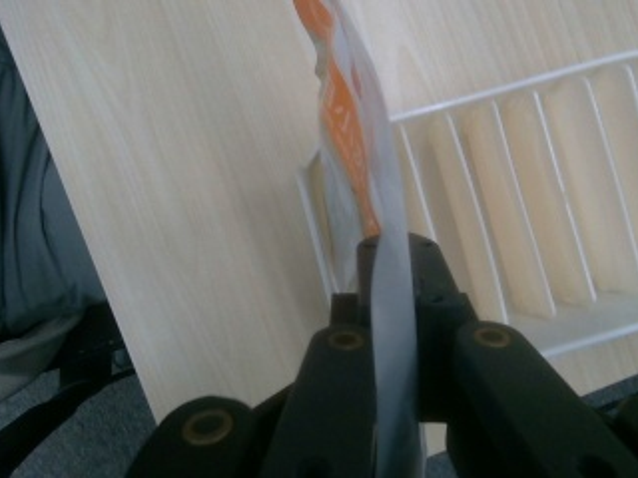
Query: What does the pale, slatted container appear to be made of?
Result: Plastic
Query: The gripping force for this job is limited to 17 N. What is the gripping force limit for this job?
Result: 17 N
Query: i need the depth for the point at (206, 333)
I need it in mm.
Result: 306 millimeters
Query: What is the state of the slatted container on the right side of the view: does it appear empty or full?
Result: The visible part of the container appears to be empty.
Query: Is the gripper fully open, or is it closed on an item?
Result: Closed on an item
